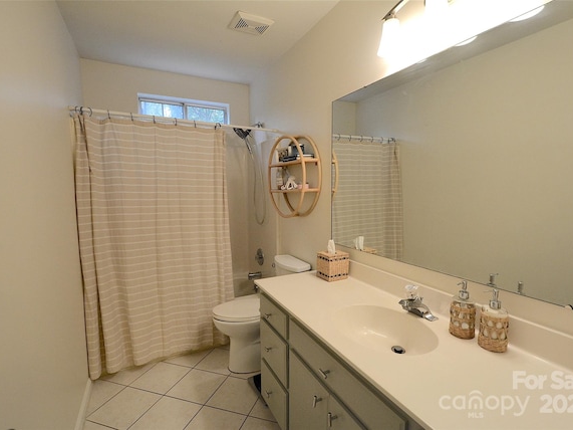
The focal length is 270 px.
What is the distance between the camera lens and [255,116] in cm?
294

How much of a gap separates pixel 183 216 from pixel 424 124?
1802mm

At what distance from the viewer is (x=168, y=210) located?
2.14m

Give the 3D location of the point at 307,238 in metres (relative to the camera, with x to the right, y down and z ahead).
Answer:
(0.16, 0.18, 2.03)

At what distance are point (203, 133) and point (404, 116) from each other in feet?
5.08

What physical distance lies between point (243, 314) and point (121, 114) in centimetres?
166

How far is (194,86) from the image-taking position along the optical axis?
2.86 metres

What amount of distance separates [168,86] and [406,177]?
2.55m

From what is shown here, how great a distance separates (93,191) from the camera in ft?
6.17

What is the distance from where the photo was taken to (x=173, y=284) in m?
2.18

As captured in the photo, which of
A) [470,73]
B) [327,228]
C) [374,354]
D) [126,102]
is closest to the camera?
[374,354]

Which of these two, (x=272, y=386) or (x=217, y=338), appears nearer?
(x=272, y=386)

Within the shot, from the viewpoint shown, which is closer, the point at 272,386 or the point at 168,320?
the point at 272,386

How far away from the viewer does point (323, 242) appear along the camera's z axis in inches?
72.8

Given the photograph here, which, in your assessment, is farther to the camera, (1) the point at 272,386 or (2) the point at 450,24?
(1) the point at 272,386

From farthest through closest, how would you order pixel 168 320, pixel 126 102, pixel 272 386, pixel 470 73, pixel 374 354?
1. pixel 126 102
2. pixel 168 320
3. pixel 272 386
4. pixel 470 73
5. pixel 374 354

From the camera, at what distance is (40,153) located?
1212mm

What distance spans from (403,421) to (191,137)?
2.14 meters

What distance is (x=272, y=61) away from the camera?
8.01 ft

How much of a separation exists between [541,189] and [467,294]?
1.34 feet

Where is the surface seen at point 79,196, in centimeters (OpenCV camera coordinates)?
(-137, -12, 185)

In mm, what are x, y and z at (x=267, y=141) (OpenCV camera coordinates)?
(-179, -708, 2607)

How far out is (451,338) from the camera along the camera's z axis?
928 millimetres
